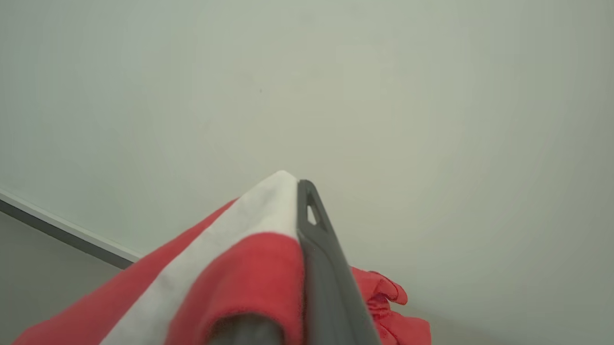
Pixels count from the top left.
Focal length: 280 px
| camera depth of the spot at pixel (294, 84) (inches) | 23.4 |
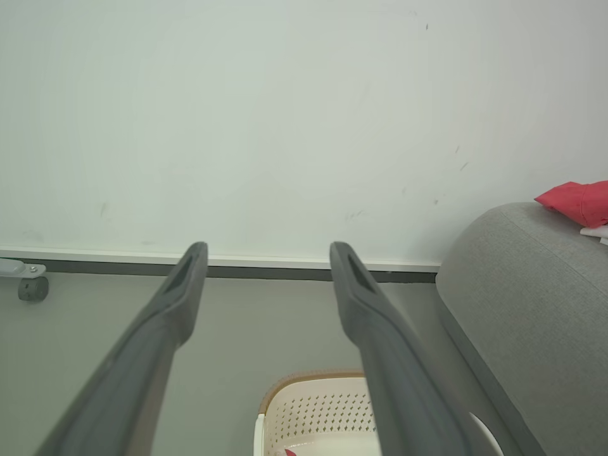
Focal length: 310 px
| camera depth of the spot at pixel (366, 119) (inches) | 25.1 |
